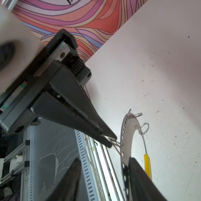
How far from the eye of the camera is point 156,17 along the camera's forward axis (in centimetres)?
47.6

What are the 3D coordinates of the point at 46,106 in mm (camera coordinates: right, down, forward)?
(-46, 4, 97)

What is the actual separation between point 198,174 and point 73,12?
0.700 metres

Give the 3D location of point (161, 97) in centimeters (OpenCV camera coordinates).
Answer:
(20.0, -0.8, 36.4)

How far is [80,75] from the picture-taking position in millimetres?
147

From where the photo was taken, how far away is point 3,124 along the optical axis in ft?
0.303

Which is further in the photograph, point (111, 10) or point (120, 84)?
point (111, 10)

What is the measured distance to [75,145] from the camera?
0.499 m

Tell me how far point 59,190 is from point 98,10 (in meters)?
0.663

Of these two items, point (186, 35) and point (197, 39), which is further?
point (186, 35)

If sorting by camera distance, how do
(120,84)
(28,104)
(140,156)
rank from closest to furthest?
(28,104), (140,156), (120,84)

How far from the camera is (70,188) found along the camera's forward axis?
0.068m

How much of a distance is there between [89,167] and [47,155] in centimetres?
26.7

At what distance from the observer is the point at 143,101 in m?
0.394

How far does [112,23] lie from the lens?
0.604m

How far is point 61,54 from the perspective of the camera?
0.114 m

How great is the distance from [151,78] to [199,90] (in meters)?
0.141
